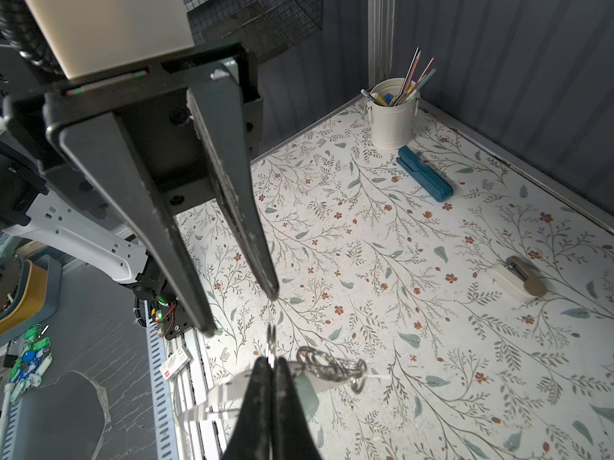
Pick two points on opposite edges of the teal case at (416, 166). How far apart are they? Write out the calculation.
Real span ≈ 14.2 cm
Opposite edges: (399, 149), (448, 198)
Span in pixels = √((448 − 399)² + (198 − 149)²) = 69 px
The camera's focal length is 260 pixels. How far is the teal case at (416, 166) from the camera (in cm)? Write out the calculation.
Depth = focal length × real span ÷ span in pixels = 260 × 14.2 ÷ 69 = 53.5 cm
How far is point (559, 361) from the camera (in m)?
0.360
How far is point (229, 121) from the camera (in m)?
0.100
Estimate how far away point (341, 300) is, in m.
0.493
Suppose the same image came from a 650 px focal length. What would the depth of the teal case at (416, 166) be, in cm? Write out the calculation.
Depth = focal length × real span ÷ span in pixels = 650 × 14.2 ÷ 69 = 133.8 cm
